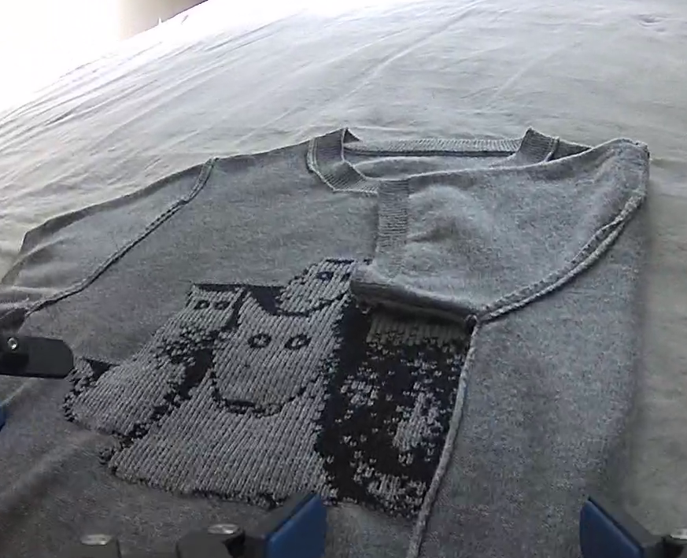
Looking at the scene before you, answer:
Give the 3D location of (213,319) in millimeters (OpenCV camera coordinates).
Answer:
(-73, 21, 324)

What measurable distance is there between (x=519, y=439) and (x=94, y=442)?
0.659 ft

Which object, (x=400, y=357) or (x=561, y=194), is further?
(x=561, y=194)

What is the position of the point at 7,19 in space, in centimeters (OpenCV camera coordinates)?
(-118.7, -91.8, 163.1)

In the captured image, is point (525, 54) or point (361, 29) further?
point (361, 29)

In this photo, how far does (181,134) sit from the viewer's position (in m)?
0.62

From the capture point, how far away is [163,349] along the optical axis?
0.31 m

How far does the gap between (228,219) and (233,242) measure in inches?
1.37

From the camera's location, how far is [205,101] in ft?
2.35

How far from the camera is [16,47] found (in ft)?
5.59

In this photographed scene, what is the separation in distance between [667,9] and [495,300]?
0.91 m

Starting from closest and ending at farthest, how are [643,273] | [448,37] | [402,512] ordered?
[402,512] → [643,273] → [448,37]

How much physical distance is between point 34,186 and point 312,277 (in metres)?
0.47

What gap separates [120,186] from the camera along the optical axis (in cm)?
54.2

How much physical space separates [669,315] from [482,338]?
9.8 cm

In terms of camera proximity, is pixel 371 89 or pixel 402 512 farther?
pixel 371 89

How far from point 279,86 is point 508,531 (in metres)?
0.64

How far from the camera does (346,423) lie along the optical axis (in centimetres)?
23.6

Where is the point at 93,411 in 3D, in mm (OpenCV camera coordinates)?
(-135, 64, 285)

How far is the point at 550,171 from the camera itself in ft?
1.22

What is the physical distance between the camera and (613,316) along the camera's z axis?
249 millimetres

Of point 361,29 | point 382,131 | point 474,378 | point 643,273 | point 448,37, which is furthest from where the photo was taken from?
point 361,29

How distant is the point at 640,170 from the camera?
1.113 feet
